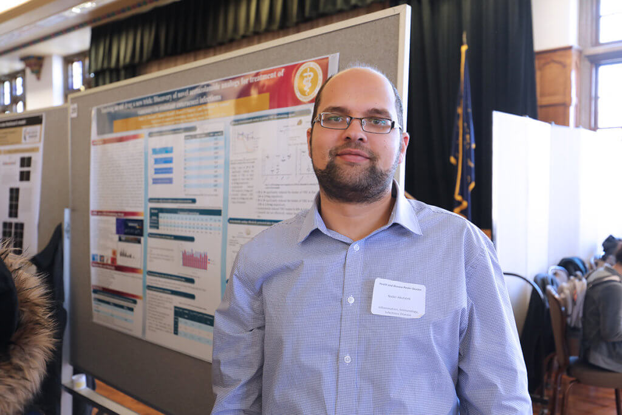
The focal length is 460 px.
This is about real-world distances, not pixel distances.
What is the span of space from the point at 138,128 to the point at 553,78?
3.99m

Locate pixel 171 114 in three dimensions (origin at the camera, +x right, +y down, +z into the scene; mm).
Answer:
(-613, -409, 2029)

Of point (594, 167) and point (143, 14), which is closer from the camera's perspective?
point (594, 167)

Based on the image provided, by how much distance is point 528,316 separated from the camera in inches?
129

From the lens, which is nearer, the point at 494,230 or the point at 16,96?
the point at 494,230

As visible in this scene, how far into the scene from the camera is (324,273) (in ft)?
3.54

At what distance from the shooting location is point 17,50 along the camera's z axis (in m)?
7.61

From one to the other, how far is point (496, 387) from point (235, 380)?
24.0 inches

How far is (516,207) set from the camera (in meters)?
3.39

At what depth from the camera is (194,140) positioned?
1.94 meters

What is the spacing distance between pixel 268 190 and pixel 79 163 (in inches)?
55.4

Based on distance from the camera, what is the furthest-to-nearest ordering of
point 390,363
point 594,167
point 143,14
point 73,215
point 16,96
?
point 16,96 > point 143,14 > point 594,167 > point 73,215 > point 390,363

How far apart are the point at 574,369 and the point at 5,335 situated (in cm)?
290

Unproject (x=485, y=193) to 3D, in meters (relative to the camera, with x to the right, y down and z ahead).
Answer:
(1.65, -0.13, 4.38)

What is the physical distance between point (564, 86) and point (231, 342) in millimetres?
4422

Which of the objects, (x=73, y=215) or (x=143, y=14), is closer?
(x=73, y=215)

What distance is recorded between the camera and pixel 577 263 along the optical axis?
4.07 metres

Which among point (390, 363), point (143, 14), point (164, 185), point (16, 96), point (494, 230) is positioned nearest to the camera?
point (390, 363)

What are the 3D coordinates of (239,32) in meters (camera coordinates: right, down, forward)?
(-0.87, -2.10, 5.55)

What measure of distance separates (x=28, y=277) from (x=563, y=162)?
13.7 feet

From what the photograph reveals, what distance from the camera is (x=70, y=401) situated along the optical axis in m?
2.53

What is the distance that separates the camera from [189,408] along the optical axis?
1961mm

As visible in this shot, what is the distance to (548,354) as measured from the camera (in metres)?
3.47
